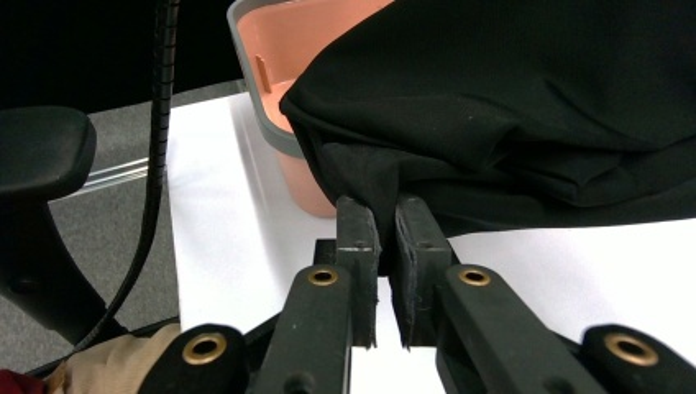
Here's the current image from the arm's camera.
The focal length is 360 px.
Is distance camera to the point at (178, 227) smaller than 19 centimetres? No
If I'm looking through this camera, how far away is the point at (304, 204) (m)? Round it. 0.26 metres
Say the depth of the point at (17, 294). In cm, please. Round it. 33 centimetres
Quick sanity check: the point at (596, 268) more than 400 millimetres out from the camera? No
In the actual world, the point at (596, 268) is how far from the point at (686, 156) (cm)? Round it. 16 centimetres
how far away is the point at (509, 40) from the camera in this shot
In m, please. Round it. 0.13 metres
